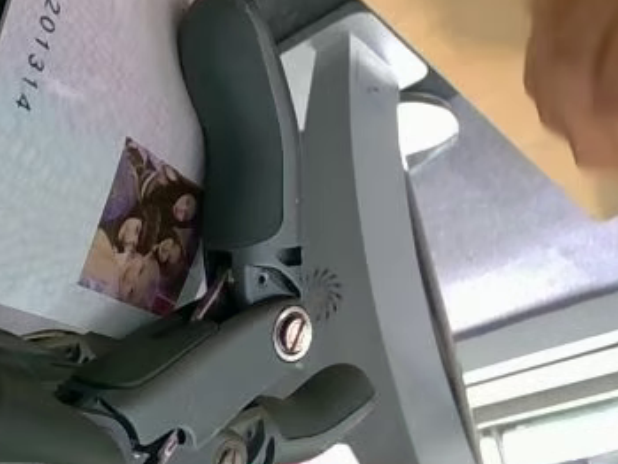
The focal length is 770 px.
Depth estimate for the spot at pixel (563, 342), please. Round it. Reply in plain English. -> From the viewpoint of this photo, the spot at pixel (563, 342) is 3.5 metres away.
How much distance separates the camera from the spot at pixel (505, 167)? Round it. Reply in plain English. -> The spot at pixel (505, 167) has a depth from the camera of 2.2 metres.
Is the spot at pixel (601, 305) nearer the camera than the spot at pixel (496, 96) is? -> No.
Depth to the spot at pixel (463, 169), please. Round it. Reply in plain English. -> The depth of the spot at pixel (463, 169) is 2.1 metres.
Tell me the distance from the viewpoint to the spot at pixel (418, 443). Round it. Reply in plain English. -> The z-distance from the camera to the spot at pixel (418, 443) is 1.2 metres.
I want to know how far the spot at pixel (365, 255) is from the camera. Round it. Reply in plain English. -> Along the camera's viewing axis, the spot at pixel (365, 255) is 1.3 metres out.
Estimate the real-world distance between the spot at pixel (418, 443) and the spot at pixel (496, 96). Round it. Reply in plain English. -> The 3D distance between the spot at pixel (418, 443) and the spot at pixel (496, 96) comes to 0.9 metres.
